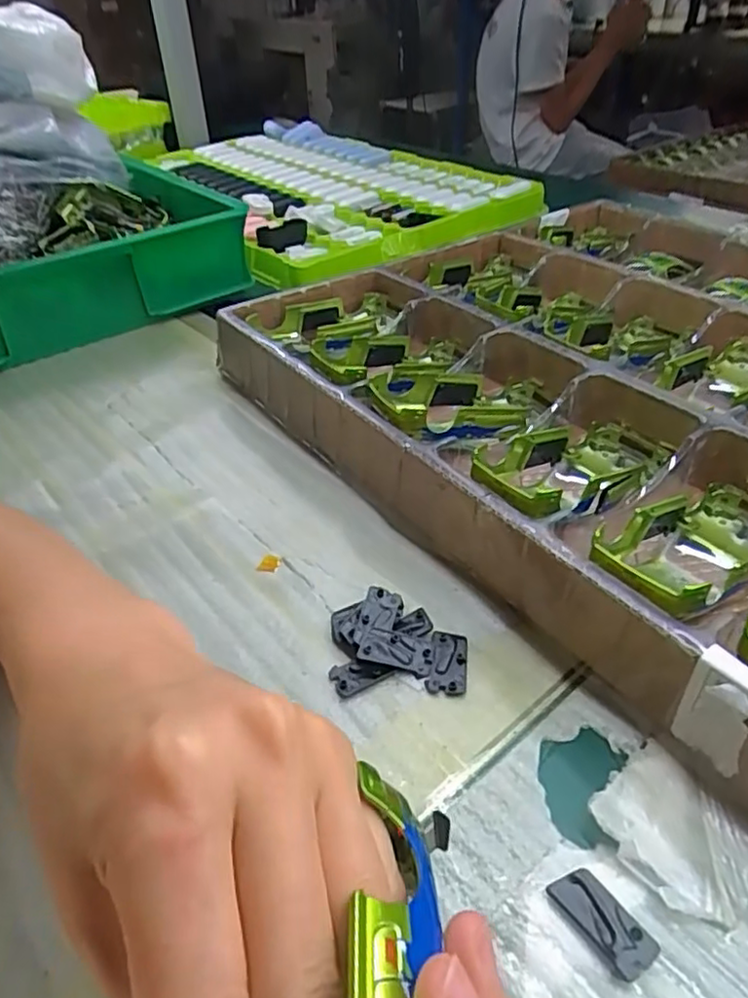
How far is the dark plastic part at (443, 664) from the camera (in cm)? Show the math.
Endpoints: (446, 632), (446, 696)
Actual span ≈ 2.9 cm
Span in pixels = 696 - 632 = 64 px
Focal length ≈ 650 px
Depth = focal length × actual span / span in pixels = 650 × 2.9 / 64 = 29.5 cm
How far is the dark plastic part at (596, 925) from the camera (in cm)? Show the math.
Endpoints: (563, 876), (645, 970)
Actual span ≈ 4.1 cm
Span in pixels = √((645 - 563)² + (970 - 876)²) = 125 px
Depth = focal length × actual span / span in pixels = 650 × 4.1 / 125 = 21.3 cm
